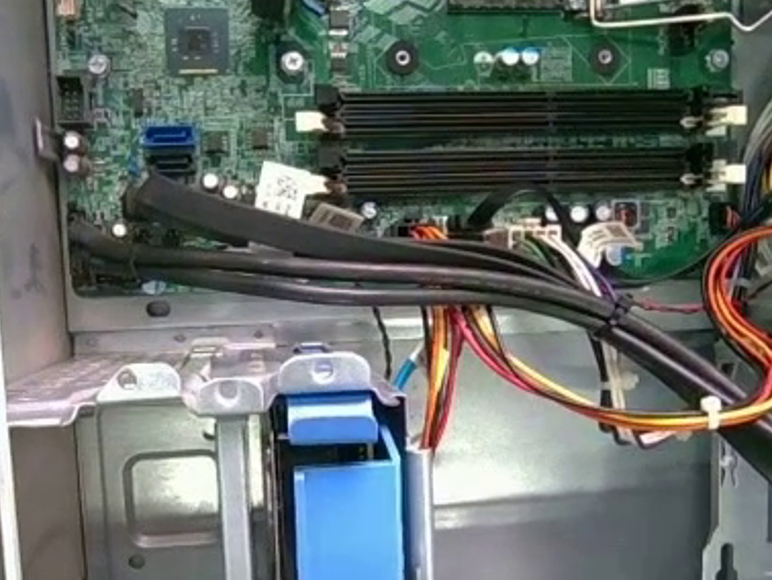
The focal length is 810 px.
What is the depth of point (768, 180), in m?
0.295
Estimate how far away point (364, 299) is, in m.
0.223
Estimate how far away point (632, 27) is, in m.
0.293
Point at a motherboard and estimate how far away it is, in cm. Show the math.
Pixel: (360, 45)
Edge pixels: (54, 72), (730, 72)
Apparent span = 730 - 54 = 676 px
True span: about 24.4 cm
Distance = focal length * true span / apparent span = 810 * 24.4 / 676 = 29.2 cm
